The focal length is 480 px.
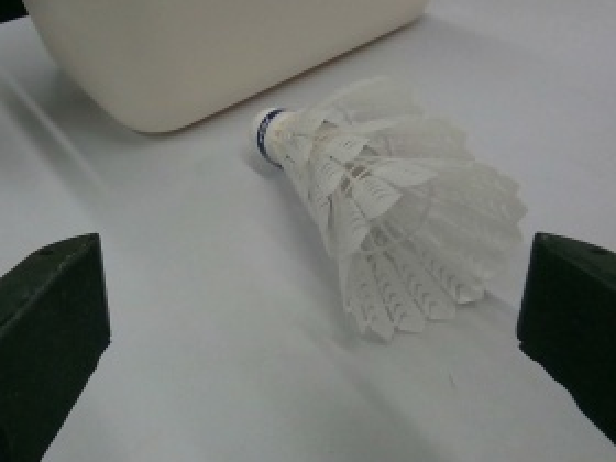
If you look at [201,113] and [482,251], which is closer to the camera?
[482,251]

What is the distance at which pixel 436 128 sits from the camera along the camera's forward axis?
0.165 m

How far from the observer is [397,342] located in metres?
0.164

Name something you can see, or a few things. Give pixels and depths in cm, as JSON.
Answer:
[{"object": "white plastic bin", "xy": [227, 27], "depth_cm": 23.8}, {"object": "white feathered shuttlecock", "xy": [379, 192], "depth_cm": 13.7}]

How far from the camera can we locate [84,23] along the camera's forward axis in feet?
0.678

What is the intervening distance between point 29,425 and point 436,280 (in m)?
0.144

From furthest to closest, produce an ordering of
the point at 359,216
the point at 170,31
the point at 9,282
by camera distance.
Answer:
the point at 170,31 > the point at 359,216 > the point at 9,282

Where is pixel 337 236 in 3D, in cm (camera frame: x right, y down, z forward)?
(0.9, 0.2, 14.8)

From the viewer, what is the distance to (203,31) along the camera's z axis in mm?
231

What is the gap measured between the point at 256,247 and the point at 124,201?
0.074 m

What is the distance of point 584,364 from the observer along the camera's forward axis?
85 mm

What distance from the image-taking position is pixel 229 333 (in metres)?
0.169

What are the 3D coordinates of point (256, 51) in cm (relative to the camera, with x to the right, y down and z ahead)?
(-2.9, -9.8, 25.8)

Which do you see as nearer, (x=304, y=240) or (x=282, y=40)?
(x=304, y=240)

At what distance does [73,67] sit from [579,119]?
0.889ft

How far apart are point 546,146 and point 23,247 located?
0.247 m

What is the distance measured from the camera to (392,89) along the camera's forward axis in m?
0.183

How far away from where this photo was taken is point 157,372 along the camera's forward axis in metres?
0.158
